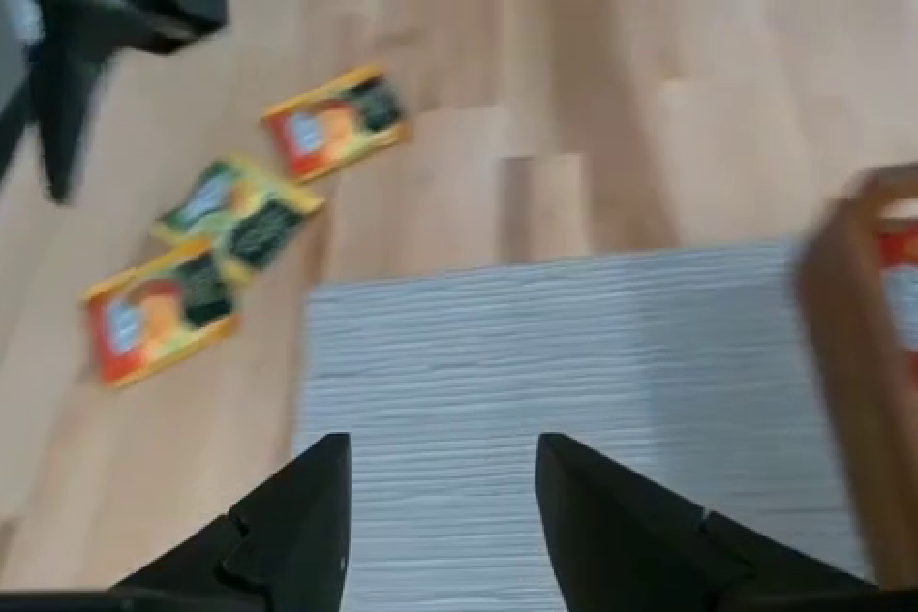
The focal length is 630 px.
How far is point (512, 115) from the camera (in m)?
0.354
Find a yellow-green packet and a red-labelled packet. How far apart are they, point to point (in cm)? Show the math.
Yellow-green packet: pixel (248, 210), depth ≈ 35.0 cm
Red-labelled packet: pixel (334, 124), depth ≈ 37.0 cm
Gap in the image plane ≈ 7.1 cm
Depth gap = 37.0 - 35.0 = 2.0 cm
Straight-line distance = √(gap in the image plane² + depth gap²) = √(7.1² + 2.0²) = 7.4 cm
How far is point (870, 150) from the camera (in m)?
0.302
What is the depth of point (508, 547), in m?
0.249
